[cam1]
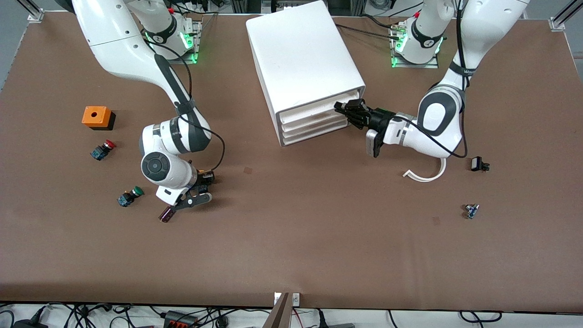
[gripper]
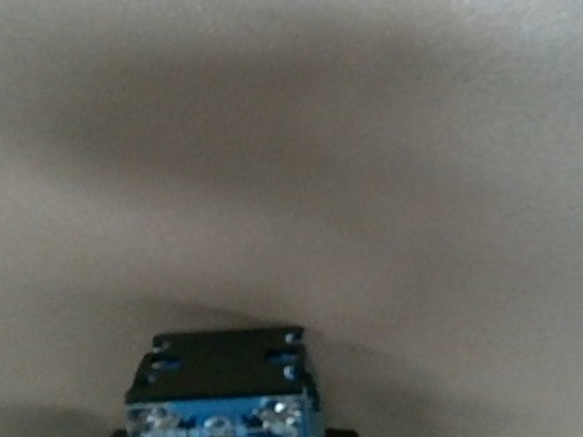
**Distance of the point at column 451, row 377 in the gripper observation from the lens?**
Roughly 15.6 cm.

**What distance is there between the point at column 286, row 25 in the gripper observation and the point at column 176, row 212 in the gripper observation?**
Roughly 4.3 cm.

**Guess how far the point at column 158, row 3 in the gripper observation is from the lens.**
Roughly 13.6 cm.

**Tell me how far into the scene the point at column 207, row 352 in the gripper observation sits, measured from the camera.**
Roughly 14.6 cm.

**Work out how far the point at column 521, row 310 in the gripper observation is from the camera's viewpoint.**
Roughly 15.1 cm.

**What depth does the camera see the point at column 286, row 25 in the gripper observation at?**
Roughly 13.7 cm.

